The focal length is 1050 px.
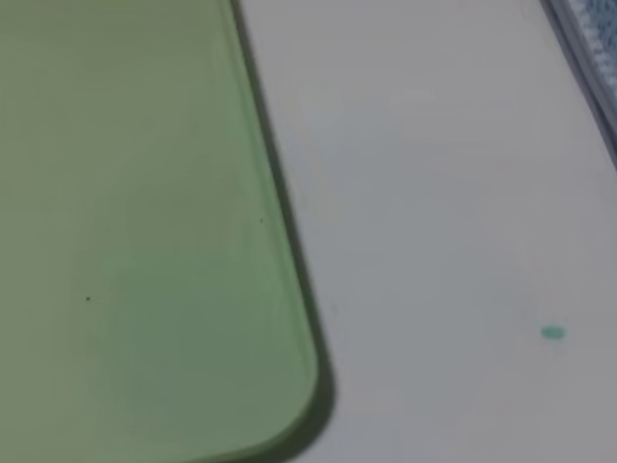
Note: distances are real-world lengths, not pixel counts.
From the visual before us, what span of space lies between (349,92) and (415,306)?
0.119 meters

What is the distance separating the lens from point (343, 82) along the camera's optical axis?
0.488m

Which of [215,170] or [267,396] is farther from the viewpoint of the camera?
[215,170]

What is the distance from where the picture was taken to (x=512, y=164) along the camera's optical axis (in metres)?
0.455

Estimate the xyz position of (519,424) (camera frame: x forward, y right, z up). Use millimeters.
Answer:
(383, 77, -70)

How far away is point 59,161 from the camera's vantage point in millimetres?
465

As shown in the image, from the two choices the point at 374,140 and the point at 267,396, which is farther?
the point at 374,140

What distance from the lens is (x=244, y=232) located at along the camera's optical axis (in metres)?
0.438

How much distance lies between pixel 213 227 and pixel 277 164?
0.141 ft

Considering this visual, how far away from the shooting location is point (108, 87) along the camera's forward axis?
0.491m

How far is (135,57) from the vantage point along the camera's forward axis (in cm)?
50.2

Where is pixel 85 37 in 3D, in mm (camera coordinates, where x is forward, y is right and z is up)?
(511, -108, 94)

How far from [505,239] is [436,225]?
0.029 m

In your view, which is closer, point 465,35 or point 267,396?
point 267,396

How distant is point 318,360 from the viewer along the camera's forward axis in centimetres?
40.1

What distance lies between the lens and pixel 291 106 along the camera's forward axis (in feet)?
1.578

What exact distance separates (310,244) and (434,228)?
0.052 m

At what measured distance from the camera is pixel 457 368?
15.65 inches

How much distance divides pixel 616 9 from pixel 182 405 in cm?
25.8

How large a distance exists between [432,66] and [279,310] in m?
0.149

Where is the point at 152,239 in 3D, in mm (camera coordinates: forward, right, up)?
(438, -65, -3)
